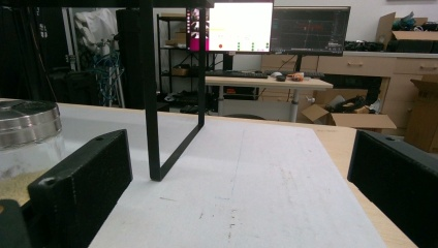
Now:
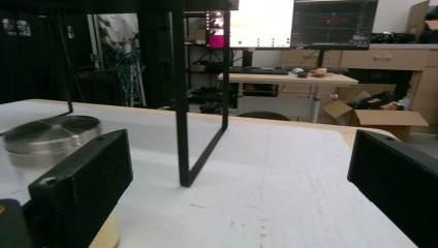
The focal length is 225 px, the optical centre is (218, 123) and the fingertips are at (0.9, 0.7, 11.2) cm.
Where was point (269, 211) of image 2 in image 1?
[239, 202]
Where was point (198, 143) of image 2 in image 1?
[173, 139]
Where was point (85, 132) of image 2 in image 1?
[38, 113]
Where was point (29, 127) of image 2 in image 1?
out of view
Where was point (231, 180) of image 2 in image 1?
[204, 174]
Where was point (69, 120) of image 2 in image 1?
[23, 103]
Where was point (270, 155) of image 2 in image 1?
[244, 150]
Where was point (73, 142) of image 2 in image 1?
[24, 122]
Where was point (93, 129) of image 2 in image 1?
[48, 112]
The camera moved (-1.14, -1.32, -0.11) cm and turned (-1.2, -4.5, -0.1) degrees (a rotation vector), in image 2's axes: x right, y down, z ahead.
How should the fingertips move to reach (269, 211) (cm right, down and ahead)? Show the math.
Match in image 1: (239, 202)
Lens distortion: small
Corrected for the turn = (239, 202) rotated by (1.2, 4.5, 0.1) degrees = (257, 198)
Parallax in y = 198 - 211 = -13 px
Pixels from centre = 198 - 123 = 75 px
Depth = (focal length × move down - pixels from centre × move ahead) / parallax = (225 × (-1.32) - 75 × (-0.11)) / (-13) = (-297 - (-8.25)) / (-13) = -288.75 / (-13) = 22.2 cm
Right of the camera = (x - centre x) × depth / focal length = (269 - 218) × 22.2 / 225 = 5.0 cm
Down from the camera = (y - centre y) × depth / focal length = (211 - 123) × 22.2 / 225 = 8.7 cm
Offset = (right, down, depth) - fingertips = (5.0, 8.7, 22.2) - (0.9, 0.7, 11.2) = (4.1, 8.0, 11.0) cm
Between the fingers? no
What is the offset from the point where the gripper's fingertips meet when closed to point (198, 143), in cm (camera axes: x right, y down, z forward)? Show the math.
Match in image 1: (173, 139)
Lens distortion: small
Corrected for the turn = (173, 139) rotated by (1.2, 4.5, 0.1) degrees = (191, 134)
Parallax in y = 134 - 143 = -9 px, too small to triangulate
Depth by eye ≈ 35.7 cm
Right of the camera = (x - centre x) × depth / focal length = (198 - 218) × 35.7 / 225 = -3.2 cm
Down from the camera = (y - centre y) × depth / focal length = (143 - 123) × 35.7 / 225 = 3.2 cm
Offset = (right, down, depth) - fingertips = (-3.2, 3.2, 35.7) - (0.9, 0.7, 11.2) = (-4.1, 2.5, 24.5) cm
Between the fingers? no
